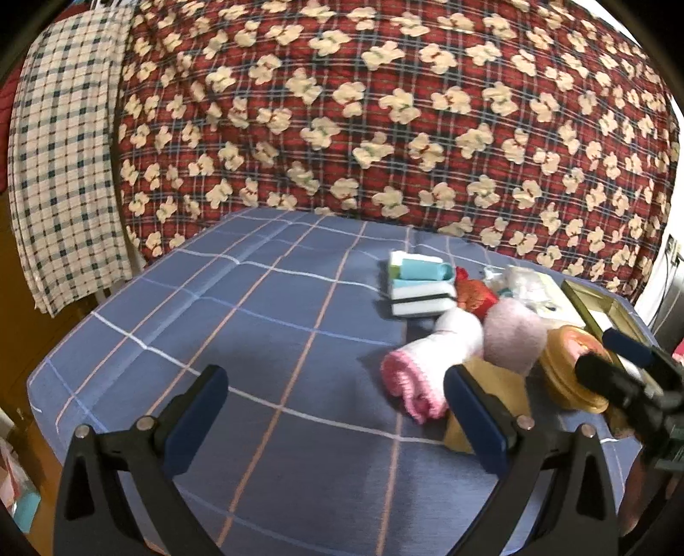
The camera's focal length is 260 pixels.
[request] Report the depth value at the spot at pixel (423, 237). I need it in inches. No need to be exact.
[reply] ~20 in
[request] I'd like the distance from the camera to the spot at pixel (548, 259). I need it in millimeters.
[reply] ~493 mm
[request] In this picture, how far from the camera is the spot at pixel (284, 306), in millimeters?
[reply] ~283 mm
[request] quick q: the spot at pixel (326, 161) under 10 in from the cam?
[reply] No
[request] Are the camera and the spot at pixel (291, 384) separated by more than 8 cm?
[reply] Yes
